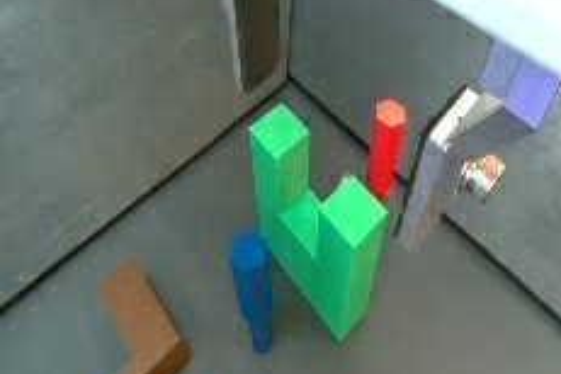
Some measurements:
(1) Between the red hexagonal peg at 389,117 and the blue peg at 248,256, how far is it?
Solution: 4.9 inches
